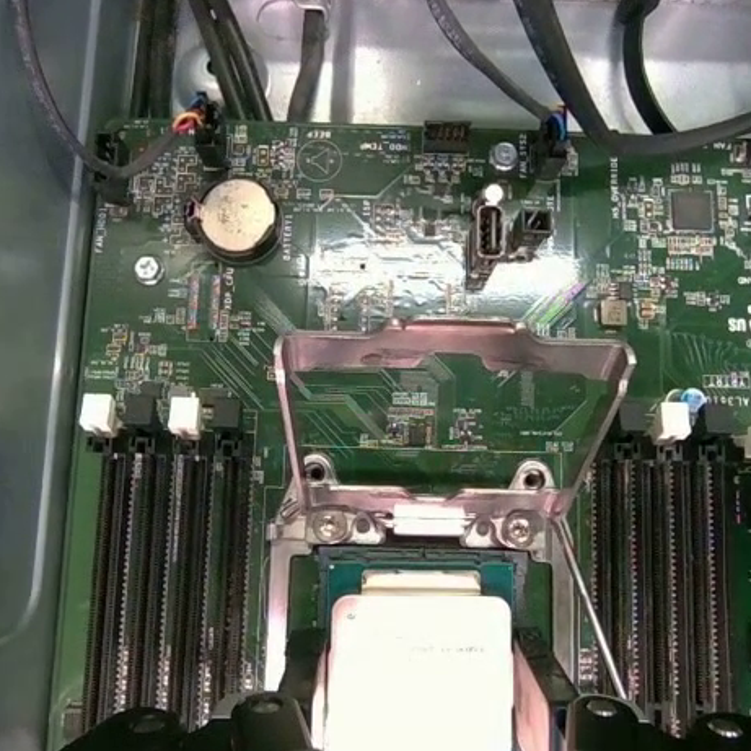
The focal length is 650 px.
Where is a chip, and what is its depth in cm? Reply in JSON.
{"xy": [688, 204], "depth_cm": 17.6}
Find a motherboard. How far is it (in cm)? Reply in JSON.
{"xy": [735, 513], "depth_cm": 15.7}
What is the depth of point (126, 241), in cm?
17.3
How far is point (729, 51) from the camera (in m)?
0.197
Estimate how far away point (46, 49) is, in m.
0.152
